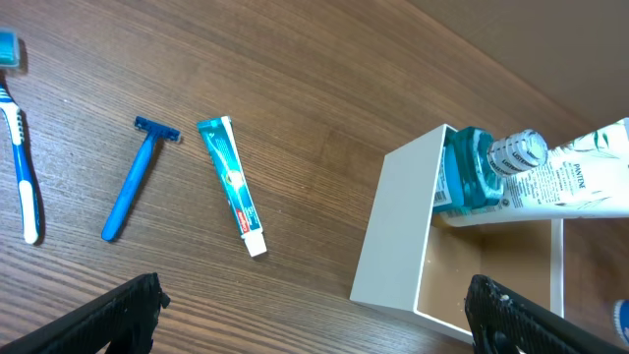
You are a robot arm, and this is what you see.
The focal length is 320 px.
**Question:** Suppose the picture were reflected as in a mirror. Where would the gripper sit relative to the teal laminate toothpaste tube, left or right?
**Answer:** Left

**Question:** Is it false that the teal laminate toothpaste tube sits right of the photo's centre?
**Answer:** Yes

